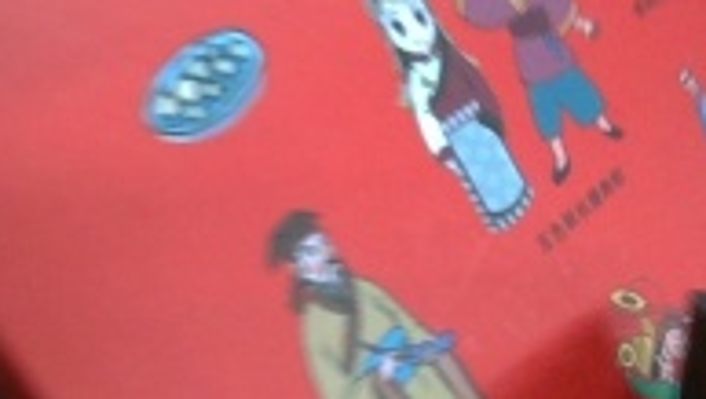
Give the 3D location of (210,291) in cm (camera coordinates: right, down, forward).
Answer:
(-1.4, 0.9, 7.9)

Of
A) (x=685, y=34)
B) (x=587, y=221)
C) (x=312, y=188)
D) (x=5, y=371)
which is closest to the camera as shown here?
(x=5, y=371)

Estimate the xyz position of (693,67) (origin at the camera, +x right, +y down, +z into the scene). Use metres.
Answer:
(0.053, -0.020, 0.134)

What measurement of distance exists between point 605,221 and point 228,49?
0.059 metres

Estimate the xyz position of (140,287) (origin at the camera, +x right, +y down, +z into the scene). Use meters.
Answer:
(-0.020, 0.008, 0.075)

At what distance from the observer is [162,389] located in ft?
0.241

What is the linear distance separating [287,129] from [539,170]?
0.039 m

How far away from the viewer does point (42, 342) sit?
0.068 meters

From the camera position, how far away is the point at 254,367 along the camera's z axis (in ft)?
0.261

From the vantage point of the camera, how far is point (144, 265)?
0.248 ft

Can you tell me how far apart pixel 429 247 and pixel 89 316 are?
0.042 metres

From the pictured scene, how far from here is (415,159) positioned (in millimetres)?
98

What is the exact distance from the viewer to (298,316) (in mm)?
84

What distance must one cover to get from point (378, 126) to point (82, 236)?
3.8 cm

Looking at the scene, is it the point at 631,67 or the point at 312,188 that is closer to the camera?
the point at 312,188

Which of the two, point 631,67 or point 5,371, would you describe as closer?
point 5,371

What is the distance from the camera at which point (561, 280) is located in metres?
0.107

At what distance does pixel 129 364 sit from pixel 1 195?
1.9cm

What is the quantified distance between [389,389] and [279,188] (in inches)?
1.00

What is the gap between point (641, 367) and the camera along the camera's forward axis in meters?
0.100

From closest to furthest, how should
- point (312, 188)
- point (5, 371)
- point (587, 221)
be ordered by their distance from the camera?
point (5, 371) → point (312, 188) → point (587, 221)

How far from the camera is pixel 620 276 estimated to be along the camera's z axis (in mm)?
113

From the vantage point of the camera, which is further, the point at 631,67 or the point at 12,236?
the point at 631,67
